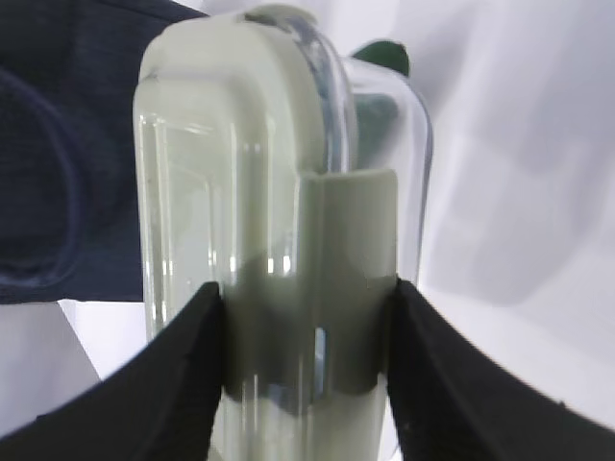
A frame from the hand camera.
Of the point at (457, 86) and the point at (282, 38), nearest the camera position is the point at (282, 38).
Seen from the camera, the point at (213, 79) lies at a depth of 4.0 inches.
Of the point at (496, 63) and the point at (192, 230), the shallower in depth is the point at (192, 230).
The camera is separated from the point at (507, 204) by 7.7 inches.
Taking depth into account, the point at (282, 38) and the point at (213, 79) are 0.7 inches apart.
The distance between the lens and the point at (522, 258) is 7.5 inches.
